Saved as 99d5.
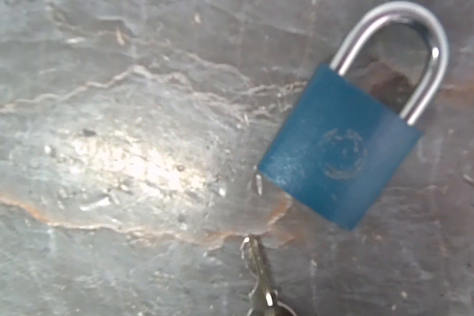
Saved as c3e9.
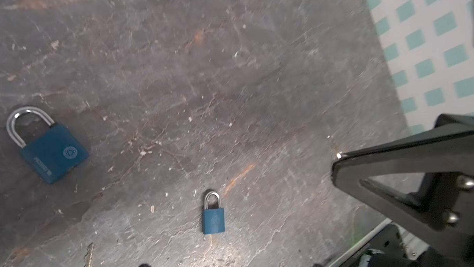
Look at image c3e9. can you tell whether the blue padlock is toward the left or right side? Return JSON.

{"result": "left"}

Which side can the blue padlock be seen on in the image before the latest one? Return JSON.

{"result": "right"}

